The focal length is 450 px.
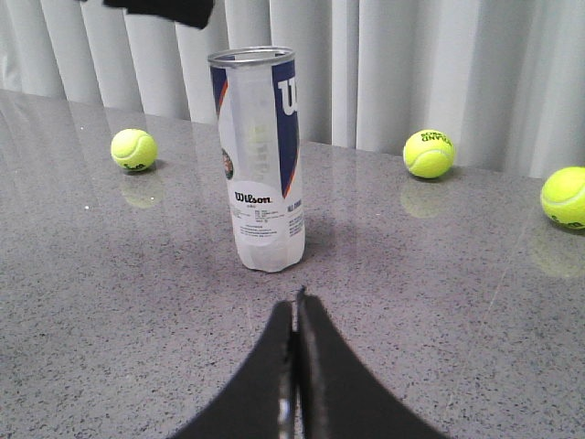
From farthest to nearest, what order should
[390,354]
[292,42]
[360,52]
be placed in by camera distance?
[292,42] > [360,52] > [390,354]

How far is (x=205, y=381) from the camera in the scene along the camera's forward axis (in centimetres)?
33.7

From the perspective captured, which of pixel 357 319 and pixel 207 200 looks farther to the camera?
pixel 207 200

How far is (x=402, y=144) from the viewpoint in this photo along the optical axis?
2.434ft

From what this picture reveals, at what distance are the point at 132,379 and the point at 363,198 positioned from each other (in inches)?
14.16

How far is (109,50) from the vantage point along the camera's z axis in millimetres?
1022

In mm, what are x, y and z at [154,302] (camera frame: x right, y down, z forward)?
(-126, 88, 425)

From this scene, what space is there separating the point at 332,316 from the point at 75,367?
0.691 feet

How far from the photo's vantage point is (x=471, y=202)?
1.864 ft

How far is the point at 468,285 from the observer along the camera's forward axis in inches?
16.54

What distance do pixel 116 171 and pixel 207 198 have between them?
204 millimetres

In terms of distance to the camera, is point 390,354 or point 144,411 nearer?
point 144,411

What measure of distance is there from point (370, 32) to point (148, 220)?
1.363ft

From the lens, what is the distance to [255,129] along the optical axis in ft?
1.244

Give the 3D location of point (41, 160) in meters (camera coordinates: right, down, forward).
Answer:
(-0.433, -0.085, 0.793)

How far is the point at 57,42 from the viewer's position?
3.548ft

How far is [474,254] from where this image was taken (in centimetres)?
46.5

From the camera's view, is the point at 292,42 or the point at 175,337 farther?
the point at 292,42

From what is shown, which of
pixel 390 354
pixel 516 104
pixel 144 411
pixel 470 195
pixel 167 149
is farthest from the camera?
pixel 167 149

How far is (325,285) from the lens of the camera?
43.1 centimetres

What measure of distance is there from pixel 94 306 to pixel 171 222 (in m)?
0.161

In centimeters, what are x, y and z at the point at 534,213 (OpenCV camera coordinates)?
(28.8, 0.5, 53.4)

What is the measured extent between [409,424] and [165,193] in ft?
2.010
